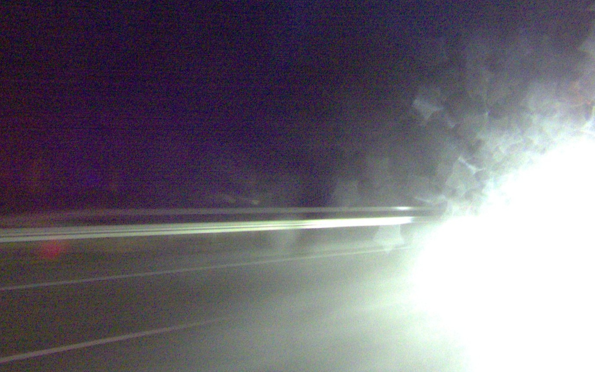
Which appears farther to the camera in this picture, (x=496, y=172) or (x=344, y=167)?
(x=496, y=172)

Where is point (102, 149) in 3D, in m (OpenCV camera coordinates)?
(-12.72, -2.33, 30.08)

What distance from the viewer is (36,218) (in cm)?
1095

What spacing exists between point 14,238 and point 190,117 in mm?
18716

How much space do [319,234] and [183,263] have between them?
7.50 metres

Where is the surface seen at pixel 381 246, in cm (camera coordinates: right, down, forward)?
(253, 174, 1273)

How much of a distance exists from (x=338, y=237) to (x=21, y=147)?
1626 centimetres

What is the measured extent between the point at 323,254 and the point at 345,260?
1.25m

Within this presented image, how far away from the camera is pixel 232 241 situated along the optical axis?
14.1 metres

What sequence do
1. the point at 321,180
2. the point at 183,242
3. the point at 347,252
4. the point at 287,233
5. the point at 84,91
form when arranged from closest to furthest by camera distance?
the point at 347,252
the point at 183,242
the point at 287,233
the point at 84,91
the point at 321,180

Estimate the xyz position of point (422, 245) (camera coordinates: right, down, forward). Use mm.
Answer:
(3936, 1807, 13280)

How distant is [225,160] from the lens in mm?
31267

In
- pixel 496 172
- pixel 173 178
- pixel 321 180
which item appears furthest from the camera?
pixel 496 172

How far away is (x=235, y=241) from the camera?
14039 mm

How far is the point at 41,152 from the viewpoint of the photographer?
22492 millimetres

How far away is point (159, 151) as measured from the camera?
121 feet

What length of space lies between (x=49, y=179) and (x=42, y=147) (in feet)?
4.99

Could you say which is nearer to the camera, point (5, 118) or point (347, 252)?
point (347, 252)

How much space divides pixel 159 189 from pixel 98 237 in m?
14.4

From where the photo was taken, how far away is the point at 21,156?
72.9 feet

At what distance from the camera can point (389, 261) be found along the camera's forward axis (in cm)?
1003

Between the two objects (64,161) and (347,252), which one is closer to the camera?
(347,252)

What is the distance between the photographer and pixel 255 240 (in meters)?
14.6
